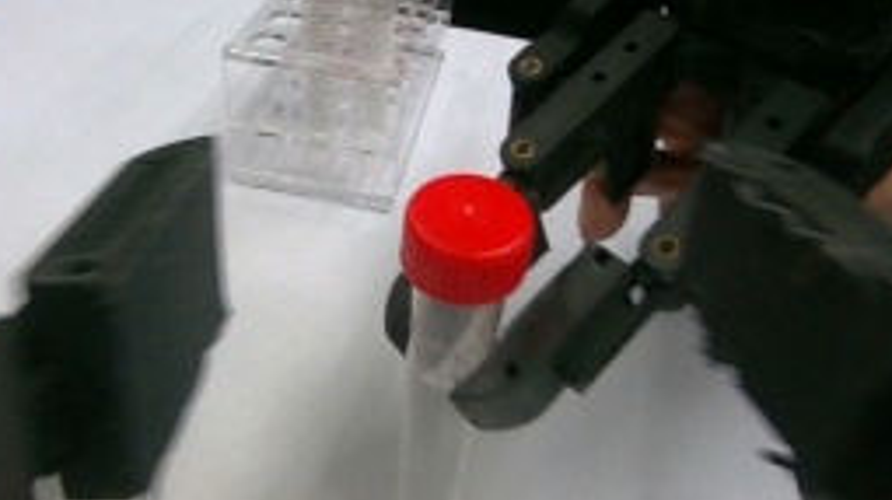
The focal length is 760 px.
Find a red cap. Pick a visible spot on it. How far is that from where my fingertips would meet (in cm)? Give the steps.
Where the fingertips would meet: at (449, 216), depth ≈ 11.4 cm
Red cap: at (459, 253), depth ≈ 13.8 cm
Ahead = object depth - fingertip depth = 13.8 - 11.4 = 2.4 cm
Right of the fingertips ≈ 0.4 cm
Down from the fingertips ≈ 0.8 cm
Straight-line distance = √(ahead² + right² + down²) = √(2.4² + 0.4² + 0.8²) = 2.6 cm
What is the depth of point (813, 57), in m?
0.154
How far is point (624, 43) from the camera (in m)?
0.173
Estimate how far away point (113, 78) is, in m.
0.436
